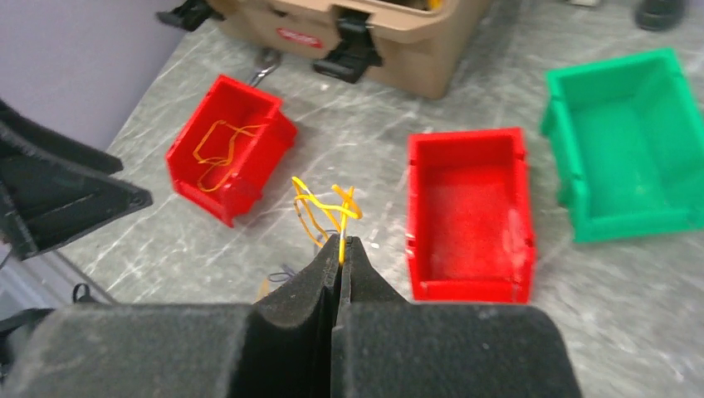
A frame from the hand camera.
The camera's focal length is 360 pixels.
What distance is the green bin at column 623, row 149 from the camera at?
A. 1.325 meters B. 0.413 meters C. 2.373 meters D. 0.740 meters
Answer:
B.
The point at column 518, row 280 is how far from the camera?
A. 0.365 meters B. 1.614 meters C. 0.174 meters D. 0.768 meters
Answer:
A.
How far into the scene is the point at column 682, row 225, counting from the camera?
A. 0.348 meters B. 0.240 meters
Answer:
A.
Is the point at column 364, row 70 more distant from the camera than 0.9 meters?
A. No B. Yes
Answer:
A.
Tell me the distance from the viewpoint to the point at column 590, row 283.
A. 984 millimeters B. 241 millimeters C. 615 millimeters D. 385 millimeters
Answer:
D.
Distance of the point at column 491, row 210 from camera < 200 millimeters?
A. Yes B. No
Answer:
B.
